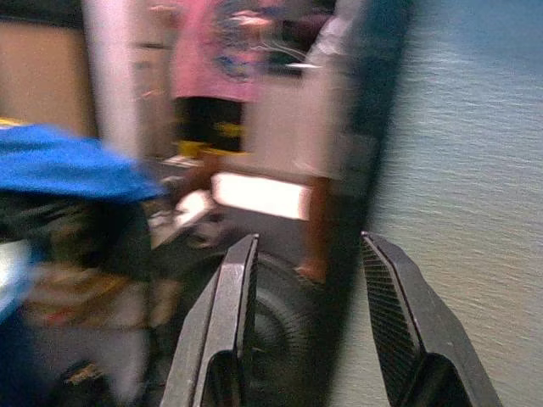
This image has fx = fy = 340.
### dist the point at (424,99) to the point at (532,145)?
A) 8.3 cm
B) 5.8 cm
B

### dist the point at (456,90) to the point at (455,13)?
A) 1.9 cm
B) 3.7 cm
B

### dist the point at (13,192) to the point at (416,309)?
A) 24.8 cm
B) 50.3 cm
B

### How far does the point at (455,13) lie from the point of view of this shot?
A) 16.9 cm
B) 8.8 cm
A

### If you measured from the camera, would the point at (416,309) or the point at (456,90) be closer?
A) the point at (416,309)
B) the point at (456,90)
A

### What distance separates the point at (534,201) from the camera?
A) 18.3 cm
B) 69.6 cm
C) 35.7 cm
A

### does the point at (13,192) sit closer to the lens than the point at (532,145) does
A) No
B) Yes
A

